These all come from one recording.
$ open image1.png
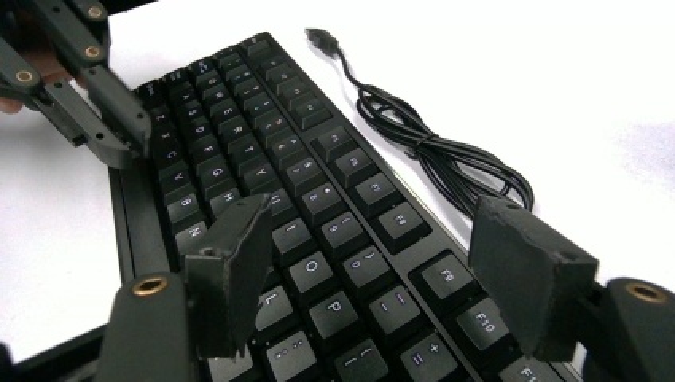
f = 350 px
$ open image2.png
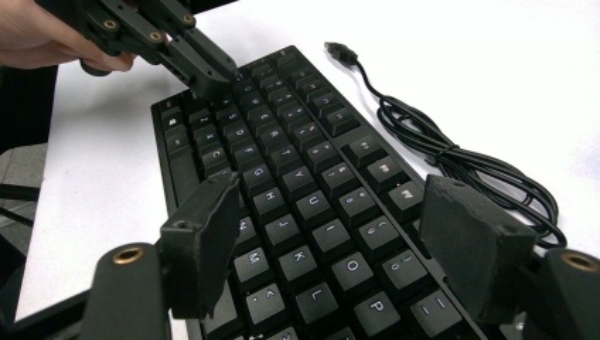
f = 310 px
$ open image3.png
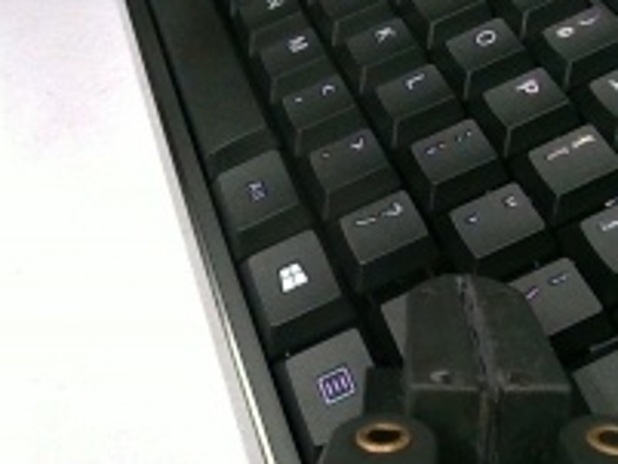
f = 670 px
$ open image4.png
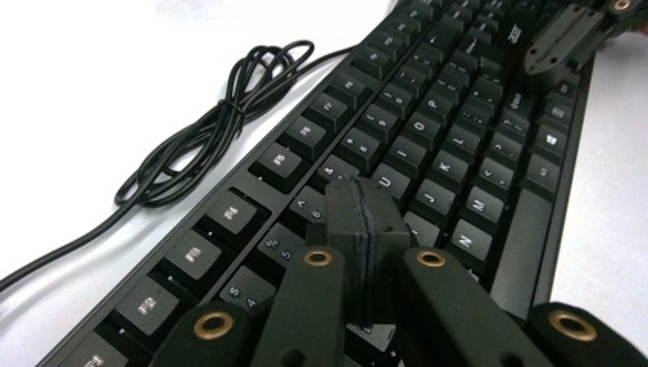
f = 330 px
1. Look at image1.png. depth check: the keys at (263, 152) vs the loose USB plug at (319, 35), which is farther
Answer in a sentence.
The loose USB plug is the farther one.
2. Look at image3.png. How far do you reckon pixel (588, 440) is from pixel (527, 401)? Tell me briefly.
Just about 0.8 cm.
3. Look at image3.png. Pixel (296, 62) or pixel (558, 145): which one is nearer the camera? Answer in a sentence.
That would be pixel (558, 145).
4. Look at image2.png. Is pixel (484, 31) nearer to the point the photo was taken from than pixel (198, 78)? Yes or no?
no
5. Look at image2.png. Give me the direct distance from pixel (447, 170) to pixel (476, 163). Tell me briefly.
Just about 1.4 cm.
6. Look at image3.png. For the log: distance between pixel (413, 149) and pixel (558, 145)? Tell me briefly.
Roughly 2.8 cm in a straight line.
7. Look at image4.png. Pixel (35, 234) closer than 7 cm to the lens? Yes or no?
no
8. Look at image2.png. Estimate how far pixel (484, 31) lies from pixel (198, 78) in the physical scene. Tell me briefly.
Roughly 23.2 cm in a straight line.
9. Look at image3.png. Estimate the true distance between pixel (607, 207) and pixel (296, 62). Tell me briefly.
7.9 cm or so.
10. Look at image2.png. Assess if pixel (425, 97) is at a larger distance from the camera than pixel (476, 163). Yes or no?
yes
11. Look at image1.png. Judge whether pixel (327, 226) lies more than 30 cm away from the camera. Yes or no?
no
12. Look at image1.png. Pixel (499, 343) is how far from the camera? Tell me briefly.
About 10.6 cm.
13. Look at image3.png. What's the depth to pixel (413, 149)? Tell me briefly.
13.4 cm or so.
